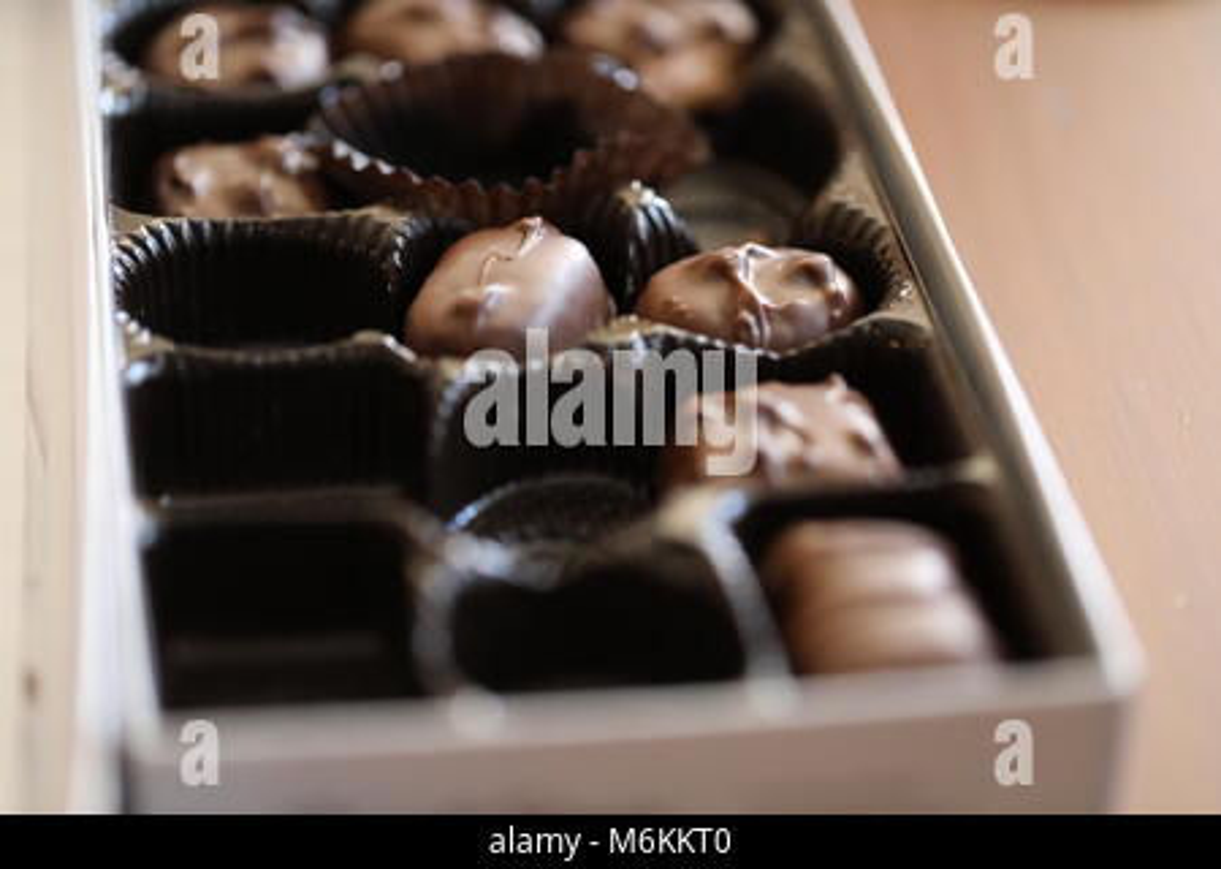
(1) distance from the spot at column 818, row 615 to the round chocolate located at column 780, row 438 in centimetres? Round it.
Solution: 3cm
(2) For this image, determine the depth of the round chocolate located at column 780, row 438. Answer in centimetres. Round it.
Solution: 36cm
(3) What's the straight distance from the chocolate truffle located at column 872, row 598 over to the spot at column 256, row 596 in centimetres? Round it.
Solution: 7cm
(4) Give the depth of the chocolate truffle located at column 872, row 598 relative to the camera. Answer in centimetres. Round it.
Solution: 33cm
(5) Looking at this photo, what's the depth of the spot at column 818, row 615 in centimetres? Round it.
Solution: 33cm
(6) Could you estimate how far the spot at column 256, row 596 is from the camera in centimetres? Round it.
Solution: 34cm
(7) Give me the depth of the spot at column 641, row 359. Answer in centimetres. Round it.
Solution: 37cm
(8) Would you say the spot at column 231, row 693 sits under 46cm away from the camera?
Solution: yes
